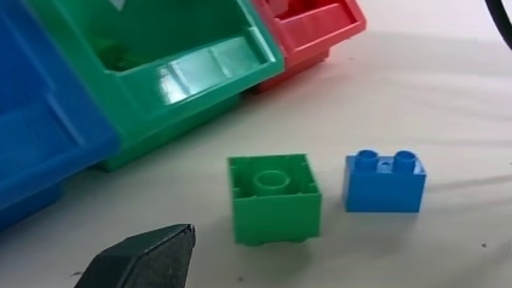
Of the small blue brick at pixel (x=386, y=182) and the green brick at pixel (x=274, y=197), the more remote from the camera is the small blue brick.
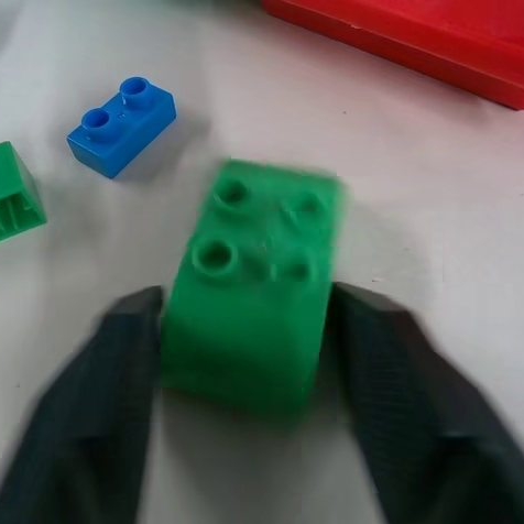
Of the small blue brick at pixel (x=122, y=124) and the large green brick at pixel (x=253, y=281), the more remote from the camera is the small blue brick.
